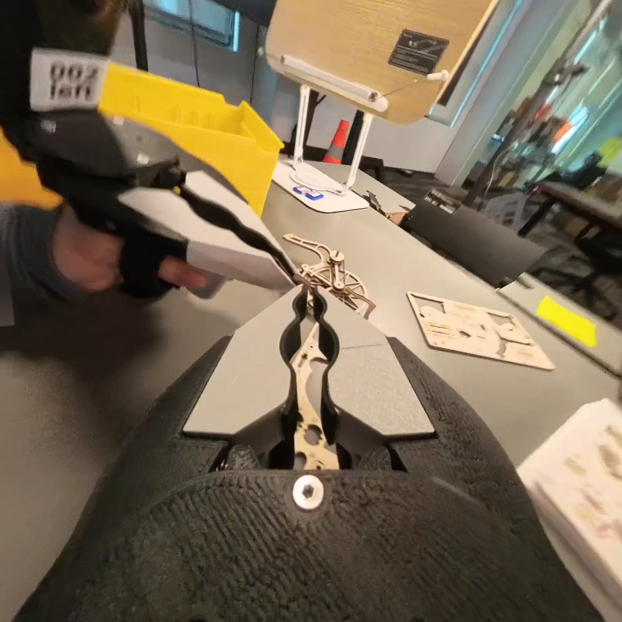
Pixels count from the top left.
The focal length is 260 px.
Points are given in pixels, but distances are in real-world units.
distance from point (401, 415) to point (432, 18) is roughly 50.6 cm
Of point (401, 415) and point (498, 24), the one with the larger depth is point (498, 24).
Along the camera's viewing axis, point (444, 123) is 405.8 cm out.
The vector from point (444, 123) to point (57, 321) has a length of 535.4 cm.
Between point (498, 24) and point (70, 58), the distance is 552.1 cm.
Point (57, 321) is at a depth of 18.4 cm.
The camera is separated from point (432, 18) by 33.8 cm.
